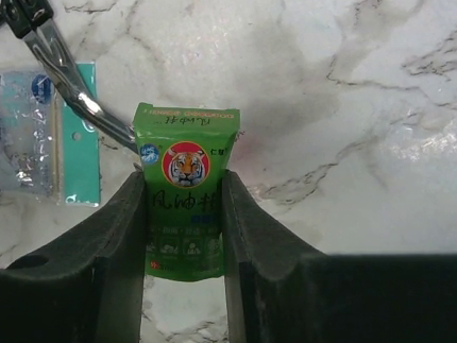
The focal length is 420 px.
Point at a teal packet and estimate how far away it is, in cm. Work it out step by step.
Location: (4, 121)
Edges: (19, 70), (19, 190)
Apparent size = 190 - 70 = 120 px
Real size ≈ 6.6 cm
Distance from the camera = focal length × real size / apparent size = 420 × 6.6 / 120 = 23.1 cm
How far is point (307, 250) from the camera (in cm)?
8.1
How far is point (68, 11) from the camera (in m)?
0.22
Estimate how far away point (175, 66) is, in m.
0.21
